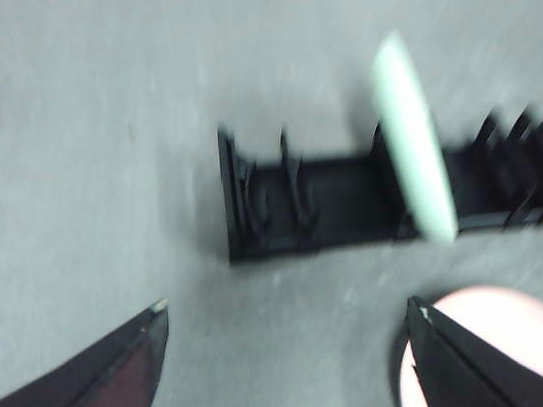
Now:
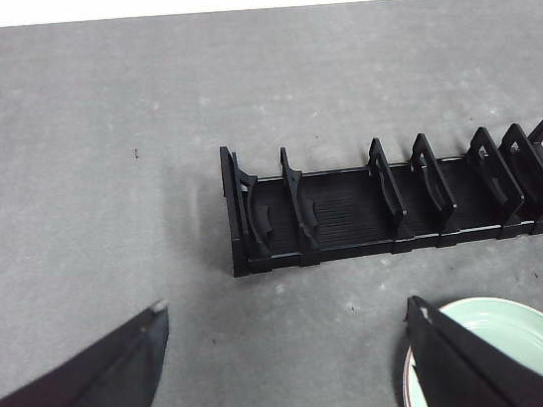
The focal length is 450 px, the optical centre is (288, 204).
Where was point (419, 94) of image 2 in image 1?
[427, 75]
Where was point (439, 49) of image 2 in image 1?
[450, 27]
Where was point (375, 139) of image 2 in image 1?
[379, 124]
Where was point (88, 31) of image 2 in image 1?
[82, 2]
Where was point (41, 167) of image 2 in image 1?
[32, 147]
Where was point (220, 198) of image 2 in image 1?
[217, 182]
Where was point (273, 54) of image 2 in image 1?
[276, 30]
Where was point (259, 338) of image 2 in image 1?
[253, 330]
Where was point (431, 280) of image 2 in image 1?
[432, 272]
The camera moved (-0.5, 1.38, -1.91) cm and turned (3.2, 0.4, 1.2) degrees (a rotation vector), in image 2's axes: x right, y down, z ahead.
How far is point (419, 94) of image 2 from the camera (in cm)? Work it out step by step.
In image 1: (427, 75)
Lens distortion: small
With the camera's turn undone = (427, 75) rotated by (-3.2, -0.4, -1.2) degrees = (419, 99)
Disparity in y = 99 − 94 = 5 px, too small to triangulate
Depth ≈ 66.3 cm
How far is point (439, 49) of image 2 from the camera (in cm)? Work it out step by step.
In image 1: (450, 27)
Lens distortion: small
With the camera's turn undone = (450, 27) rotated by (-3.2, -0.4, -1.2) degrees = (440, 53)
Disparity in y = 53 − 49 = 4 px, too small to triangulate
Depth ≈ 72.3 cm
